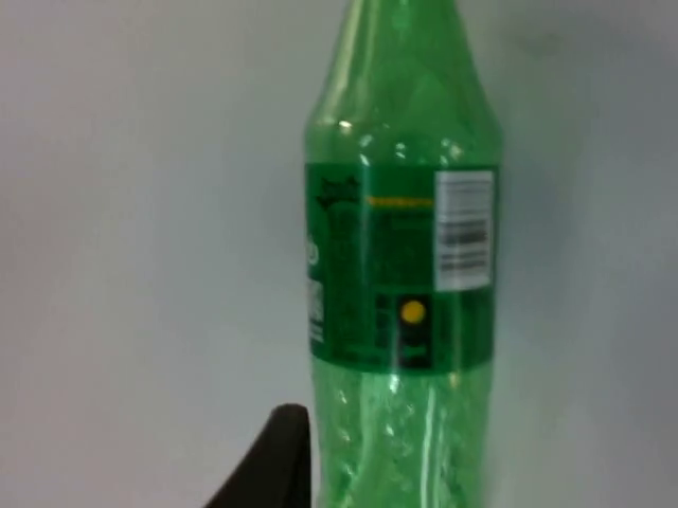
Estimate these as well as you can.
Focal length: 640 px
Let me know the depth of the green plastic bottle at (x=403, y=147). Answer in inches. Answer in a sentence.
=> I'd estimate 7.2 in.
